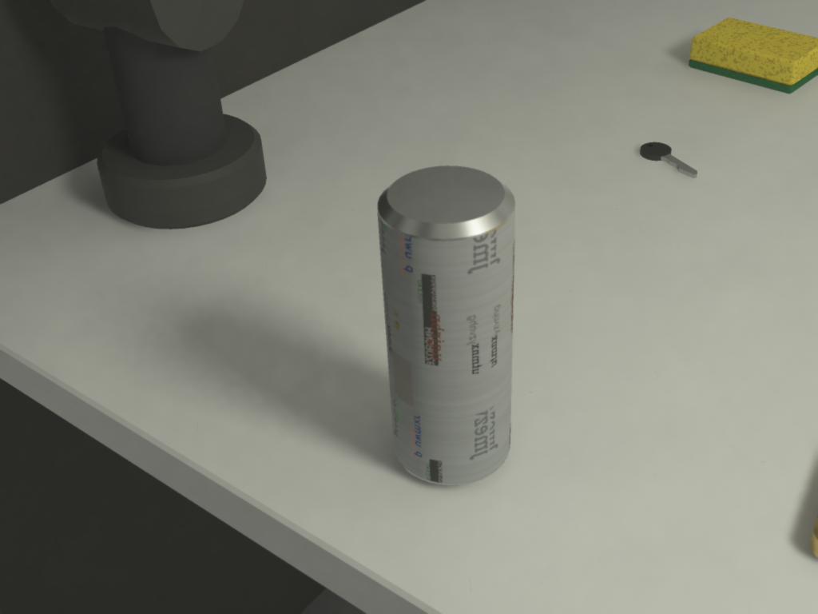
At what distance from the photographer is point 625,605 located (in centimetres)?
38.9

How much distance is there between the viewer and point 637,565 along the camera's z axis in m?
0.40

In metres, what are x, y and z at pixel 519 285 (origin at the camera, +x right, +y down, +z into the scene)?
(0.062, -0.012, 0.569)

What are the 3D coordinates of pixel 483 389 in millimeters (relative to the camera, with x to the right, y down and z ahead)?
(31, 34, 412)

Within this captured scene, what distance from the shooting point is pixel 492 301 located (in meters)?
0.39

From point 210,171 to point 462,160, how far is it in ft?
0.58

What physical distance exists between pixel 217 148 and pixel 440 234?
0.32 metres

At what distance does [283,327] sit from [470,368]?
0.17 metres

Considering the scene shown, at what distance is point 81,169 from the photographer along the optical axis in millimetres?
707

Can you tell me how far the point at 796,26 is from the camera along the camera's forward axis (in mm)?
867

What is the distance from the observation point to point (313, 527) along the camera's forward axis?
0.43m

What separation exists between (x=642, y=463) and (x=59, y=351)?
1.006ft

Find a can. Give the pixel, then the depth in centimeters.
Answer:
(449, 320), 38.7 centimeters

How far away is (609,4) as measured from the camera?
3.058ft

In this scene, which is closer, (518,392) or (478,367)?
(478,367)

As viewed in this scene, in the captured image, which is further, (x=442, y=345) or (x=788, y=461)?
(x=788, y=461)

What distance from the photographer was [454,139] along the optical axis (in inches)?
28.36

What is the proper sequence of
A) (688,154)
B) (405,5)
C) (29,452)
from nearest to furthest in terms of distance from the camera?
(688,154) < (29,452) < (405,5)
